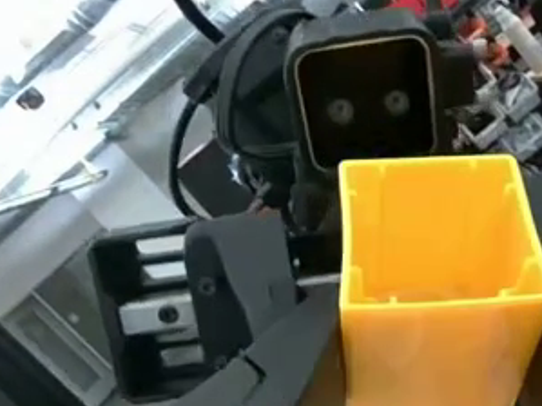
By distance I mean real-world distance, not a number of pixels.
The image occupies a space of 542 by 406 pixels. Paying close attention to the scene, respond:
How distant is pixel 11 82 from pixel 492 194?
188.50 inches

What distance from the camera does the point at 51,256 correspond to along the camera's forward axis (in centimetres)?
518.2

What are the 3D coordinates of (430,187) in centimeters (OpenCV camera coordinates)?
(2.9, -0.3, 10.2)

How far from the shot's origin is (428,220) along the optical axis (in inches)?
4.07

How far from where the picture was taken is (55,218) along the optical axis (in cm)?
519.4

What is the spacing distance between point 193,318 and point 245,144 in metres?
0.076

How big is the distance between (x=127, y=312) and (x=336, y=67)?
0.326ft

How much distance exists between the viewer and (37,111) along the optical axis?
460.5 cm

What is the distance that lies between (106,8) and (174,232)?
4.457 m

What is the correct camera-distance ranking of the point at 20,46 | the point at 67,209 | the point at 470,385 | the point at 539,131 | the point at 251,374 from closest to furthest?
the point at 251,374
the point at 470,385
the point at 539,131
the point at 20,46
the point at 67,209

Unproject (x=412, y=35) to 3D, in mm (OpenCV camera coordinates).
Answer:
(44, -52, 176)

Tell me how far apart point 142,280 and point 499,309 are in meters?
0.138

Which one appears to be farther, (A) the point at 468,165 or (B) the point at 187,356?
(B) the point at 187,356

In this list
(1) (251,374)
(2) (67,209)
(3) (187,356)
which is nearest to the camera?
(1) (251,374)

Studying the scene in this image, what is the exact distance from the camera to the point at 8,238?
517.5cm

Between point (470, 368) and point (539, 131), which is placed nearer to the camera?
point (470, 368)

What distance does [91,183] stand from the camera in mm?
5122

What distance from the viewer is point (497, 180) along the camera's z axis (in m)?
0.098

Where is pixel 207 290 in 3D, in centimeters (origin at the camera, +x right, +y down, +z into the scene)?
(-1.8, 2.6, 17.9)

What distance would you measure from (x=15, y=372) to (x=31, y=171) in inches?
174.79

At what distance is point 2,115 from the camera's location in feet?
14.948

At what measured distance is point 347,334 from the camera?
87 mm

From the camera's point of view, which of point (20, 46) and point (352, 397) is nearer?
point (352, 397)
